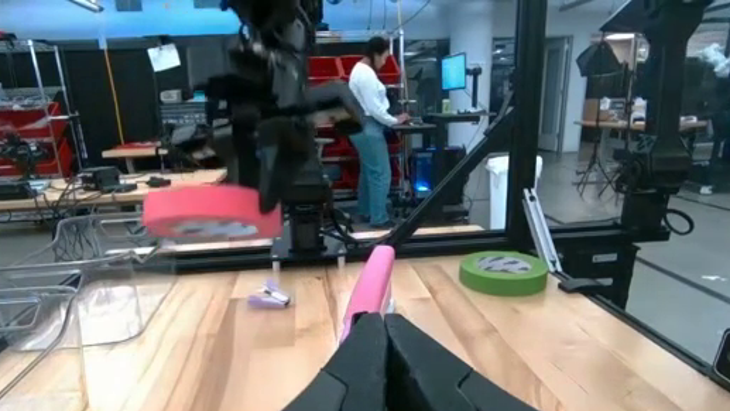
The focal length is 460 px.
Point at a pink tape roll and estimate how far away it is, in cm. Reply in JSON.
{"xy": [191, 212], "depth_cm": 35.9}
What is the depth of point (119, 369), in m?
0.480
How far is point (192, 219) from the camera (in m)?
0.366
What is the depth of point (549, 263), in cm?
70.5
